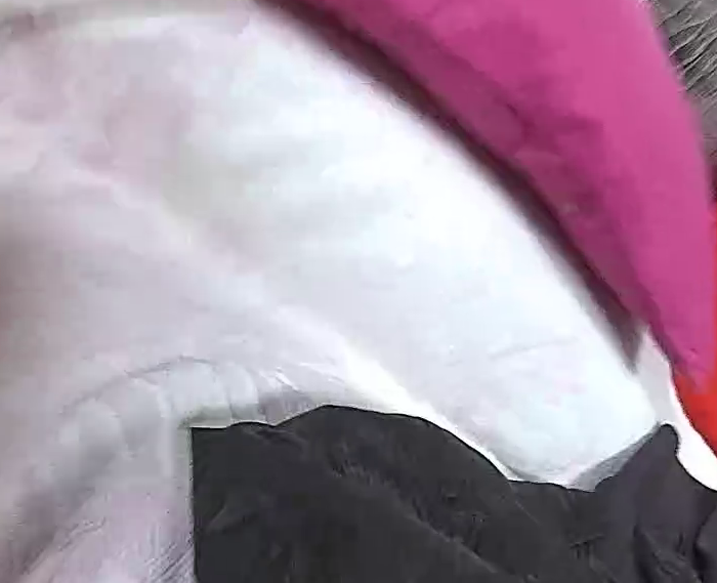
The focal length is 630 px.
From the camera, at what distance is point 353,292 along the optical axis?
0.306 meters

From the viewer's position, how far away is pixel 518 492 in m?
0.291

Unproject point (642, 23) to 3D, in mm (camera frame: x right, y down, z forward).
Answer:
(174, -188, 361)

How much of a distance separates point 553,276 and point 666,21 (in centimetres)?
48.5

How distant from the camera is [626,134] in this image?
0.904 ft

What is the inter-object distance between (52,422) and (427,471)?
13.4cm

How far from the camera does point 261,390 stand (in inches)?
10.01

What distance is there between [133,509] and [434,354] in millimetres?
173

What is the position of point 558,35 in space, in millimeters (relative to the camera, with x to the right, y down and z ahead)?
(86, -122, 265)

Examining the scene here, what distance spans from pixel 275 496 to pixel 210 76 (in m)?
0.204

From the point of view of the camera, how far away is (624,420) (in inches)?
13.19

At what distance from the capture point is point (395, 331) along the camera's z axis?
0.308 metres

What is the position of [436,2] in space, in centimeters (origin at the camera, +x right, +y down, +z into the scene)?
(3.1, -13.0, 25.9)

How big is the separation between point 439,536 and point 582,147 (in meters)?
0.183

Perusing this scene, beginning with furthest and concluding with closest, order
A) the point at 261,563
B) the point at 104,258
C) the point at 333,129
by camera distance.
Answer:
the point at 333,129
the point at 104,258
the point at 261,563

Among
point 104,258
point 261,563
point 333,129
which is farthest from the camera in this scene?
point 333,129

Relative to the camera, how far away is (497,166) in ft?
1.076

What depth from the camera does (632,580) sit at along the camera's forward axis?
0.880ft

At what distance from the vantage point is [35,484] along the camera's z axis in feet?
0.547

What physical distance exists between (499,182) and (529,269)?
4.9 cm

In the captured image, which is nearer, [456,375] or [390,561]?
[390,561]

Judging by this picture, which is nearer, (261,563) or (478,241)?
(261,563)

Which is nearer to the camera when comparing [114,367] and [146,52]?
[114,367]
